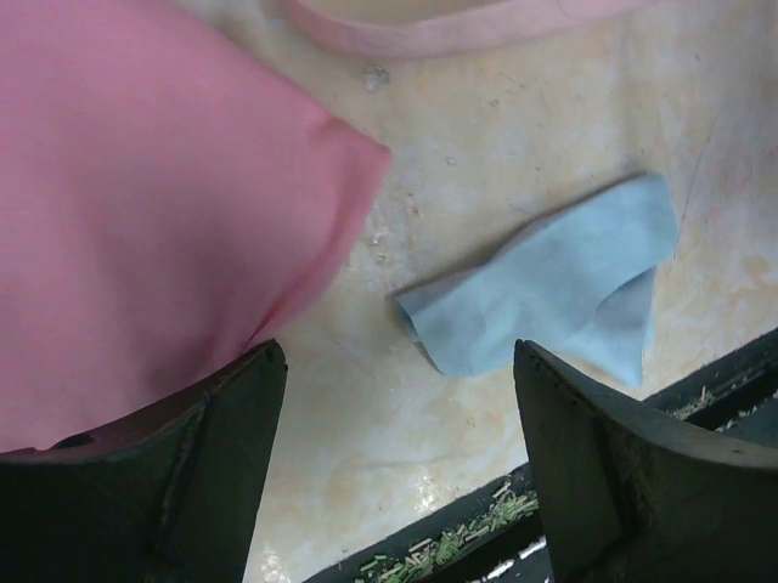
Which side would I find the small light blue cloth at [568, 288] on relative to my fingers, left or right?
Pretty sure it's right.

Would the gripper still be short of the small light blue cloth after advancing 8 cm in the direction it points? (yes/no)
No

